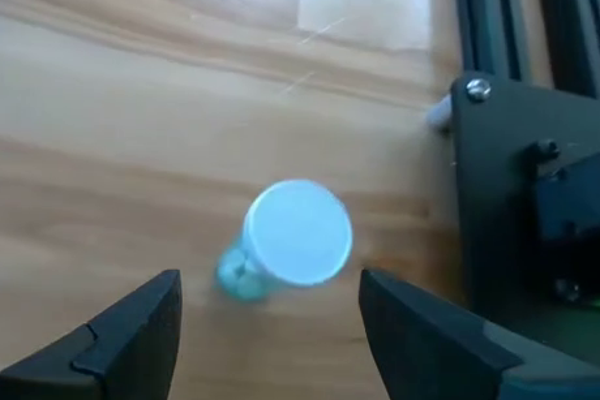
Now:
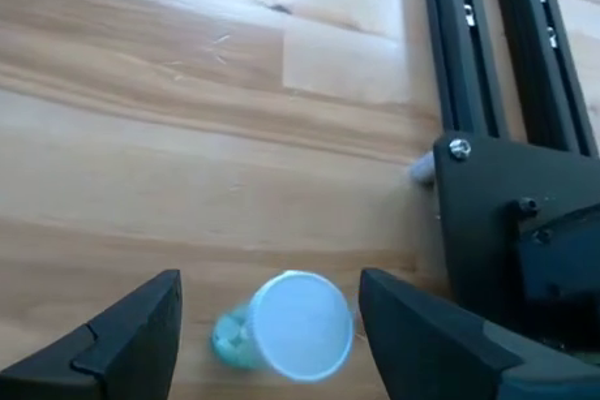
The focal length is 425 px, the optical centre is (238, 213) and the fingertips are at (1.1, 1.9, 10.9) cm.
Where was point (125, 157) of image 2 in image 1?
[138, 91]
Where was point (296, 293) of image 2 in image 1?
[297, 199]
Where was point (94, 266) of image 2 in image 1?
[104, 192]
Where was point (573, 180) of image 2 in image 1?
out of view
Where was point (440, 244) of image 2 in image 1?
[454, 190]
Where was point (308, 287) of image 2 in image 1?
[309, 192]
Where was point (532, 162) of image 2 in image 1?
[556, 107]
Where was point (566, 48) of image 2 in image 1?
out of view
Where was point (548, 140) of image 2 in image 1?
[576, 89]
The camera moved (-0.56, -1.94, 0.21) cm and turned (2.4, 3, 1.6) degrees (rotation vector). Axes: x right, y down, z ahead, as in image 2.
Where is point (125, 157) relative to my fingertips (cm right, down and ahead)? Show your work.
In image 1: (138, 91)
Lens distortion: small
With the camera's turn undone = (138, 91) rotated by (-2.4, -3, -1.6) degrees = (112, 112)
Disparity in y = 112 − 157 = -45 px
Pixels from centre = 112 − 213 = -101 px
Depth = (focal length × move down − pixels from centre × move ahead) / disparity = (425 × (-1.94) − (-101) × 0.21) / (-45) = (-824.5 − (-21.21)) / (-45) = -803.29 / (-45) = 17.9 cm
Right of the camera = (x − centre x) × depth / focal length = (125 − 238) × 17.9 / 425 = -4.8 cm
Down from the camera = (y − centre y) × depth / focal length = (157 − 213) × 17.9 / 425 = -2.4 cm
From the fingertips = (right, down, depth) − fingertips = (-4.8, -2.4, 17.9) − (1.1, 1.9, 10.9) = (-5.9, -4.3, 7.0) cm
Would the fingertips close on that exact spot? no
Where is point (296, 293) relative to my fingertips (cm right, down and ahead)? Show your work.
In image 1: (297, 199)
Lens distortion: small
With the camera's turn undone = (297, 199) rotated by (-2.4, -3, -1.6) degrees = (274, 216)
Disparity in y = 216 − 293 = -77 px
Pixels from centre = 216 − 213 = 3 px
Depth = (focal length × move down − pixels from centre × move ahead) / disparity = (425 × (-1.94) − 3 × 0.21) / (-77) = (-824.5 − 0.63) / (-77) = -825.13 / (-77) = 10.7 cm
Right of the camera = (x − centre x) × depth / focal length = (296 − 238) × 10.7 / 425 = 1.5 cm
Down from the camera = (y − centre y) × depth / focal length = (293 − 213) × 10.7 / 425 = 2.0 cm
From the fingertips = (right, down, depth) − fingertips = (1.5, 2.0, 10.7) − (1.1, 1.9, 10.9) = (0.4, 0.1, -0.2) cm
Would the fingertips close on that exact spot? yes
